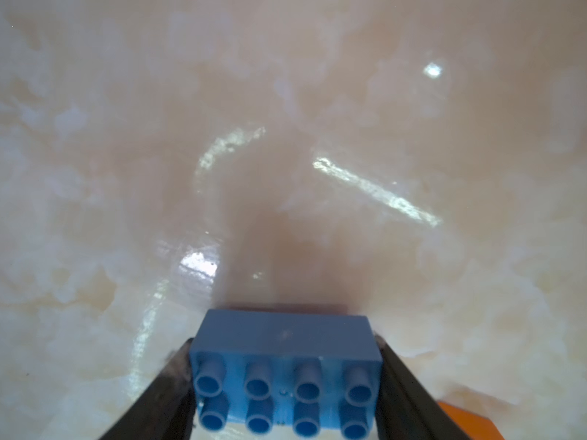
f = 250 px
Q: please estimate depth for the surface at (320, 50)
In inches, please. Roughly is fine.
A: 3 inches
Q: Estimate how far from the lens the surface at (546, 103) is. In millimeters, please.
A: 92 millimeters
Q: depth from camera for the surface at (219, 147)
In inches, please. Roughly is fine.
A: 3 inches
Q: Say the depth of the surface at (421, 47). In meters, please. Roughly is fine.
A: 0.08 meters
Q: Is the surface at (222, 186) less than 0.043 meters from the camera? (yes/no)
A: no
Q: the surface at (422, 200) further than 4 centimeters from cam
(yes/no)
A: yes
